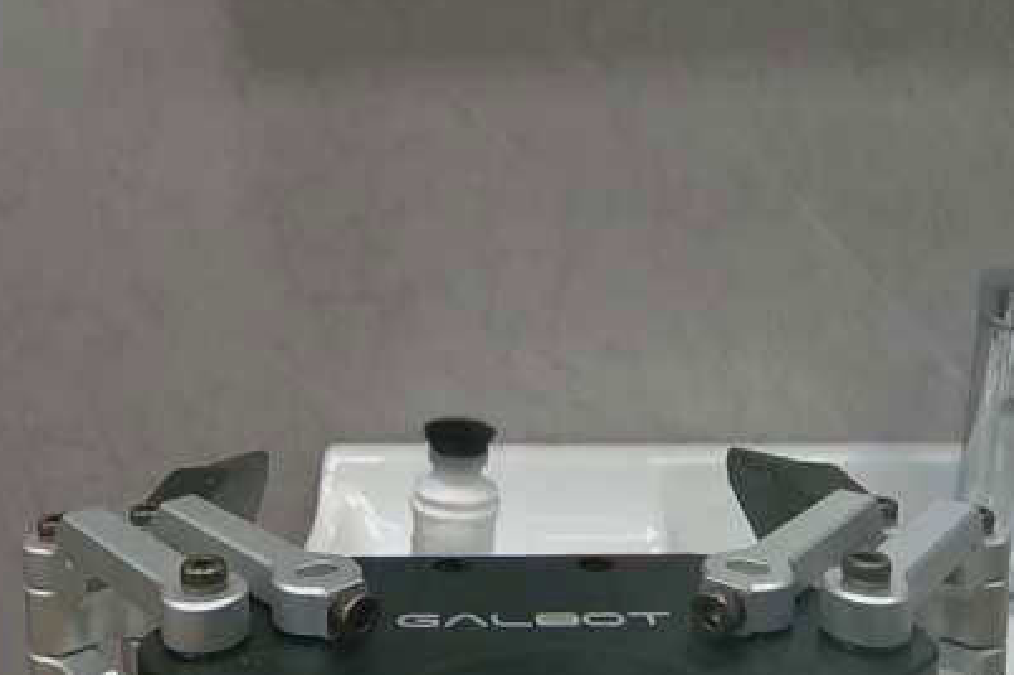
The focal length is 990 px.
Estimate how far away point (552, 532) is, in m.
0.60
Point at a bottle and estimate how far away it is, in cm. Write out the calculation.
Pixel: (454, 494)
Endpoints: (416, 487), (496, 487)
Apparent size = 496 - 416 = 80 px
Actual size ≈ 3.5 cm
Distance = focal length * actual size / apparent size = 990 * 3.5 / 80 = 43.3 cm
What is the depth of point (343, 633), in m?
0.13
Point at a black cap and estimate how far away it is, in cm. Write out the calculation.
Pixel: (454, 436)
Endpoints: (426, 438), (494, 438)
Apparent size = 494 - 426 = 68 px
Actual size ≈ 2.9 cm
Distance = focal length * actual size / apparent size = 990 * 2.9 / 68 = 42.2 cm
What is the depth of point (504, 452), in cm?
63.5
